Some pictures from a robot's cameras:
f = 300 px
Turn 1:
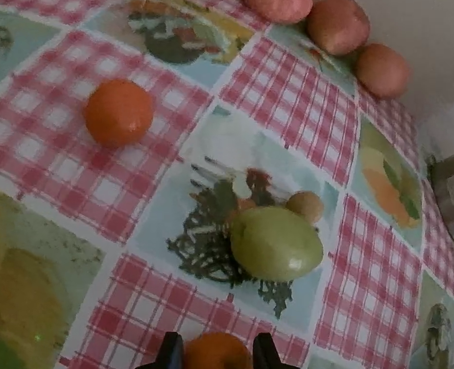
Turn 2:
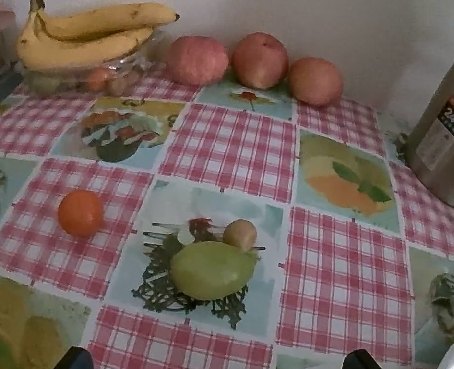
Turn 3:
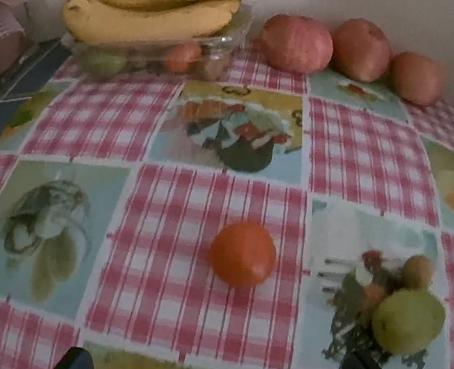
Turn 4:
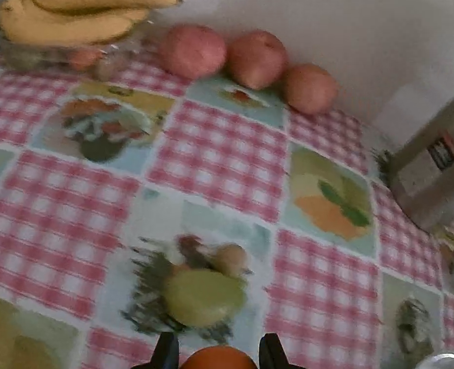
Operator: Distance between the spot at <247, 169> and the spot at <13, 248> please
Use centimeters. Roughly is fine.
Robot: 22 cm.
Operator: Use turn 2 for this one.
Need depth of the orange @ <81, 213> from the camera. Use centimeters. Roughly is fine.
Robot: 20 cm.
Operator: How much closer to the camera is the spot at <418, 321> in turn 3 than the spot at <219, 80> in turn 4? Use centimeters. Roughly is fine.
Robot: 25 cm.
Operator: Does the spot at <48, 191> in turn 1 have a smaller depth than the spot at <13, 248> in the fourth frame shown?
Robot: Yes.
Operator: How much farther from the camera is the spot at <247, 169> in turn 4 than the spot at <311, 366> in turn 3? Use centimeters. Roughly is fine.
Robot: 15 cm.
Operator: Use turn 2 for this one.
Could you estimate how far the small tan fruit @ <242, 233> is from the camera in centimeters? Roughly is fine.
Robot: 21 cm.
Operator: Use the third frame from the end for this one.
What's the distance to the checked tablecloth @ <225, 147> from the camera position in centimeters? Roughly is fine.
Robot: 30 cm.
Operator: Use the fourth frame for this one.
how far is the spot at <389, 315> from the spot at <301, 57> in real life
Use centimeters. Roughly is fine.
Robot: 34 cm.
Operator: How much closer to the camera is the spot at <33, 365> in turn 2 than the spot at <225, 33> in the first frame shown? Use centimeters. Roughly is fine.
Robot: 11 cm.
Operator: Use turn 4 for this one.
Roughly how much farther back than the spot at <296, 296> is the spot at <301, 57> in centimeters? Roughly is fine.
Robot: 16 cm.
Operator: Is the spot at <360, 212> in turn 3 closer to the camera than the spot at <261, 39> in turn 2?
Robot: Yes.
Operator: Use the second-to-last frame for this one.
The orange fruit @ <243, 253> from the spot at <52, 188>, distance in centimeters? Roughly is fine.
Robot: 16 cm.
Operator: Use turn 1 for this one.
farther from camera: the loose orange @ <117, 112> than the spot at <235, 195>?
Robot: No.
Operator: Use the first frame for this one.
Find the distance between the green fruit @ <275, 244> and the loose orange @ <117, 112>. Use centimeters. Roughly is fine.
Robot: 10 cm.
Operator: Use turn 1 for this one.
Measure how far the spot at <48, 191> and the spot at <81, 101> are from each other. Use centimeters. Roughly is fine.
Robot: 6 cm.
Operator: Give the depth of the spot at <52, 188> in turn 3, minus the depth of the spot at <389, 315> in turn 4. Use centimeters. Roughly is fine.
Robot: -4 cm.
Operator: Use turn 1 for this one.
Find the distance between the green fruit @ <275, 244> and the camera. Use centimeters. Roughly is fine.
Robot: 14 cm.
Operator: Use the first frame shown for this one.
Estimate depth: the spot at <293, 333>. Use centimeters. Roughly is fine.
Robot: 16 cm.
